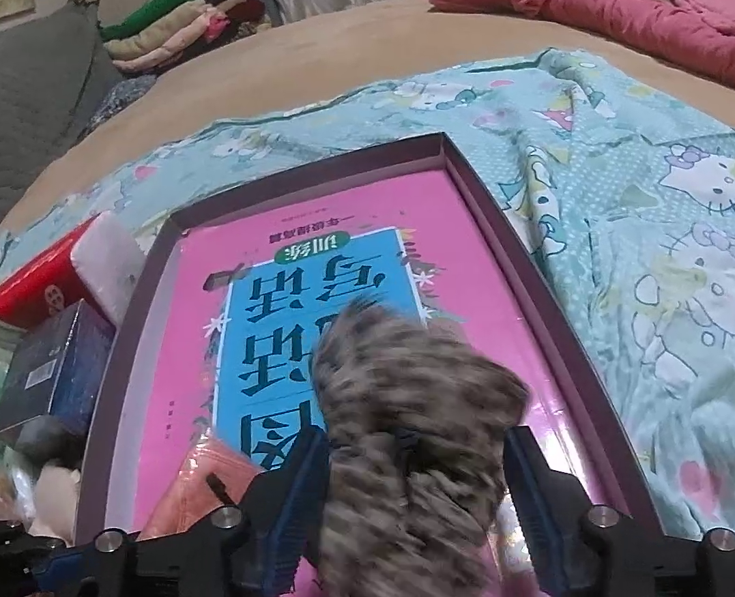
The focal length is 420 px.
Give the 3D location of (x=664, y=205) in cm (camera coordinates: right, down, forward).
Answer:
(19.1, -6.5, 22.2)

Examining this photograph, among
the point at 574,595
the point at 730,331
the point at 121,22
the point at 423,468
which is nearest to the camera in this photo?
the point at 574,595

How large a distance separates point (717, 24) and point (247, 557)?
0.757 m

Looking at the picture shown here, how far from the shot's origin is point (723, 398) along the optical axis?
123mm

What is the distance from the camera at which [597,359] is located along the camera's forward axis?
0.529 ft

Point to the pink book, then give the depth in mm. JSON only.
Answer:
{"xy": [291, 296], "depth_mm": 246}

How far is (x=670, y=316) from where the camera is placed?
16.4cm

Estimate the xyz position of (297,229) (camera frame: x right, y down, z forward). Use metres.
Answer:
(-0.049, -0.048, 0.292)

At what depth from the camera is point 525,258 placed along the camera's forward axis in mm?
185

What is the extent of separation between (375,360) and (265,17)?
8.582ft

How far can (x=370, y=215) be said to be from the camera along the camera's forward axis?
28.3cm

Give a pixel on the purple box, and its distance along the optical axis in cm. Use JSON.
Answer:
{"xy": [537, 310], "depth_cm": 17.8}

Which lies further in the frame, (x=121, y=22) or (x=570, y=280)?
(x=121, y=22)

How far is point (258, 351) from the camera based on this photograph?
22.0 centimetres

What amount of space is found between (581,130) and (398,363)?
26.3cm

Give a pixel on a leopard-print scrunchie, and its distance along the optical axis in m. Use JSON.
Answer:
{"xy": [411, 460], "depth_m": 0.130}

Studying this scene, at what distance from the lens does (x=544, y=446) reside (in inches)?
5.80

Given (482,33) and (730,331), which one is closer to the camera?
(730,331)

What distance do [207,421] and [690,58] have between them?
2.287ft

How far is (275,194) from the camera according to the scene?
1.022ft
